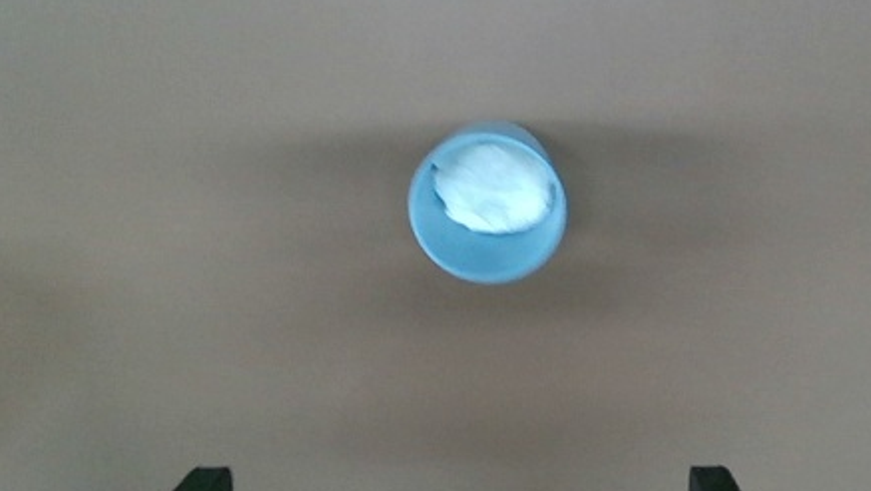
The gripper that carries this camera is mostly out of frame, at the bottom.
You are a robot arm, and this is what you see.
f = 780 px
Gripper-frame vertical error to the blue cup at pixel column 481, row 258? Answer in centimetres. Moving 0.2cm up aligns it.
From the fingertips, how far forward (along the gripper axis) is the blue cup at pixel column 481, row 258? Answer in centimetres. 26.6cm ahead.
